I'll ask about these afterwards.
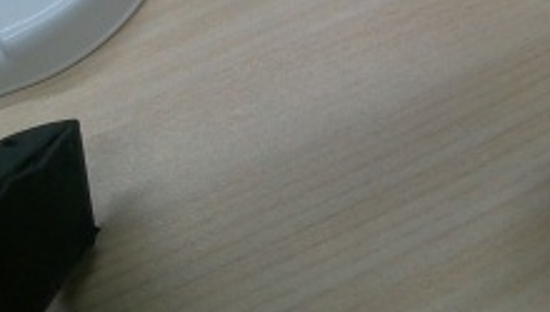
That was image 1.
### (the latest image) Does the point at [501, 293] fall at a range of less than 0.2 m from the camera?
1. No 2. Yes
2

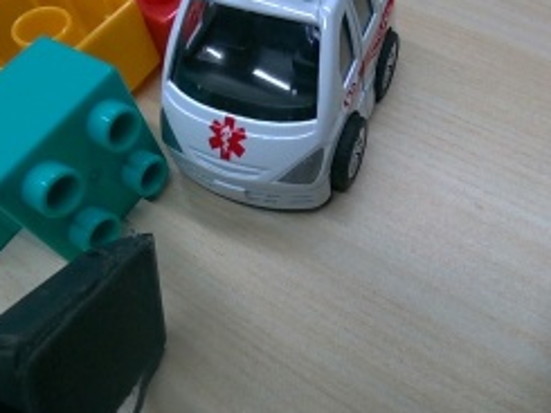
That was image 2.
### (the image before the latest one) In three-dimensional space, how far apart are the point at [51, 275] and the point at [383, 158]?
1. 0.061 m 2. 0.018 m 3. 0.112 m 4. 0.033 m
1

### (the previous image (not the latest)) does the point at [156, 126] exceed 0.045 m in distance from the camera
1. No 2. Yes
2

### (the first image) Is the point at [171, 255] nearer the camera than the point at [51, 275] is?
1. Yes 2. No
2

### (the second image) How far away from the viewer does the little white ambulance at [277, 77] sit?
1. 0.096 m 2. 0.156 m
1

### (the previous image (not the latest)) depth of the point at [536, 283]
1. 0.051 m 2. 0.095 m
2

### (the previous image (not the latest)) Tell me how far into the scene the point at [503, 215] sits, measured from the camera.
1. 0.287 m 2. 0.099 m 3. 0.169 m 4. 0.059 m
2

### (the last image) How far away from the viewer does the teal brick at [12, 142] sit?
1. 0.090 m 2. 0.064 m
1

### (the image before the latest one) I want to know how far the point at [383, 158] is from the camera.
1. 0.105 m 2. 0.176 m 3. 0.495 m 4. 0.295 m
1

